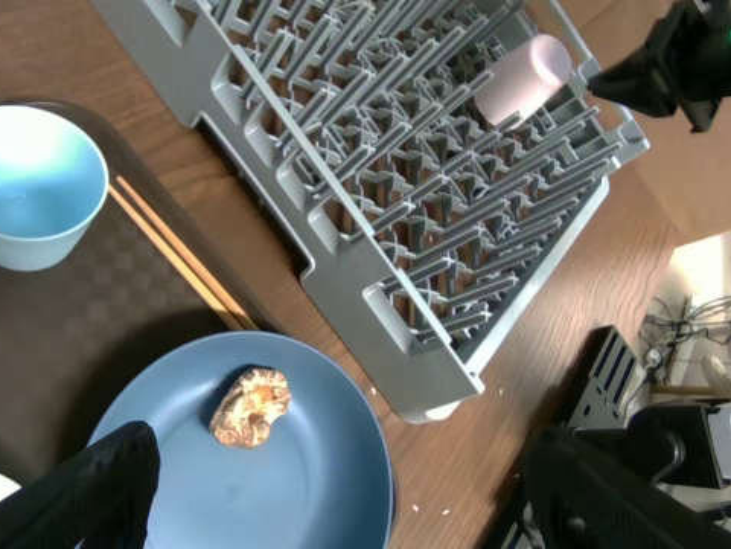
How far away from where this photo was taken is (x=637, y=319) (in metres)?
0.702

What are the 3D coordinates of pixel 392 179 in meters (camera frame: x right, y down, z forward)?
(0.025, -0.092, 0.482)

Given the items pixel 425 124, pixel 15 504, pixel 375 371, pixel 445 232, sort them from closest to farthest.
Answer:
1. pixel 15 504
2. pixel 375 371
3. pixel 425 124
4. pixel 445 232

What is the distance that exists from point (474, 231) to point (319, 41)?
0.675ft

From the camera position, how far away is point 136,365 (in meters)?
0.325

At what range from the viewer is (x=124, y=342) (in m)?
0.325

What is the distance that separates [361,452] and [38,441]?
0.679ft

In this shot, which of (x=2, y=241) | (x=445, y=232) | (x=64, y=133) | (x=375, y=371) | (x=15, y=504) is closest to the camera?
(x=15, y=504)

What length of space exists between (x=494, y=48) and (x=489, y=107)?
0.181 m

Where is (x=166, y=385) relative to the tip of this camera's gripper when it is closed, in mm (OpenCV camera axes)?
(-124, 37, 218)

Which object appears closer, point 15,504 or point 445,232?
point 15,504

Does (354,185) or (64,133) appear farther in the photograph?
(354,185)

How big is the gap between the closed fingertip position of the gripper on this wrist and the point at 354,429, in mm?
278

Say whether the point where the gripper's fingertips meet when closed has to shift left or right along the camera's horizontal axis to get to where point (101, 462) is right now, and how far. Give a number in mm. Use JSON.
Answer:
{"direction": "left", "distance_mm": 37}

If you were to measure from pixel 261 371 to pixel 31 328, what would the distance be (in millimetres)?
147

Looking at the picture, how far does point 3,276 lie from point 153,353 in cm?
10.2

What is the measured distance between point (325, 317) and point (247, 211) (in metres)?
0.110

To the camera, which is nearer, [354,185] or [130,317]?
[130,317]

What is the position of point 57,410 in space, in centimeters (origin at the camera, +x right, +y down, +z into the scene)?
(-18.8, 8.3, 29.2)

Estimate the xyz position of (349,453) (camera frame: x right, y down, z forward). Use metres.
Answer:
(-0.012, 0.132, 0.363)

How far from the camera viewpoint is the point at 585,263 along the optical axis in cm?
67.0

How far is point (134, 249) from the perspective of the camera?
1.138 ft

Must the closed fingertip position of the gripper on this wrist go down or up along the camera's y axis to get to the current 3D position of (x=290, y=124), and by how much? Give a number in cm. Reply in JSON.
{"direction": "up", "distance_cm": 13.6}

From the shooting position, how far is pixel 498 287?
0.432 metres

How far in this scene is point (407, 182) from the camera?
0.516 meters

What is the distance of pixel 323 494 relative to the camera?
14.21 inches

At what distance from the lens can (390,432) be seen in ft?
1.387
